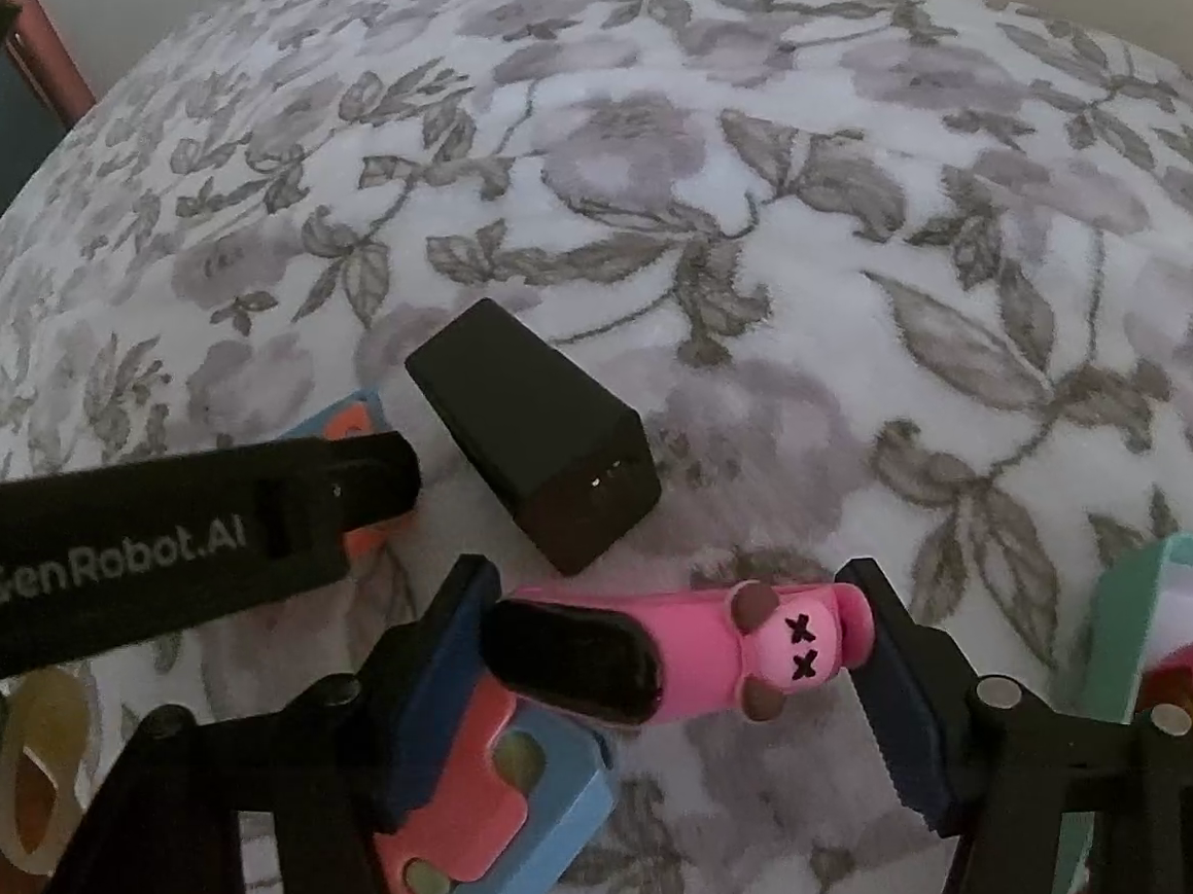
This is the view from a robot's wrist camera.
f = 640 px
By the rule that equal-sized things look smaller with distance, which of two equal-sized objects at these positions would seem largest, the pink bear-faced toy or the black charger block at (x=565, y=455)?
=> the pink bear-faced toy
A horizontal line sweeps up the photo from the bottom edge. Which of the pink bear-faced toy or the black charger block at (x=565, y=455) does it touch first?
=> the pink bear-faced toy
